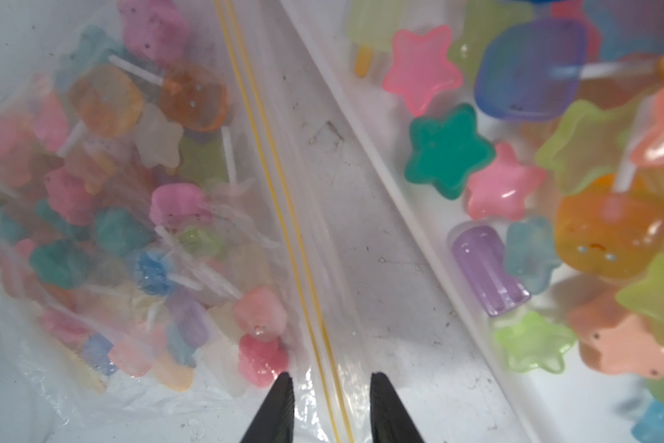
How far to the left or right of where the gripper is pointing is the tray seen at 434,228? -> right 3.3 centimetres
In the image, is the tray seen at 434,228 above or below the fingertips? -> above
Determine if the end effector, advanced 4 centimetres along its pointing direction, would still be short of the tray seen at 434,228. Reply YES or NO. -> NO
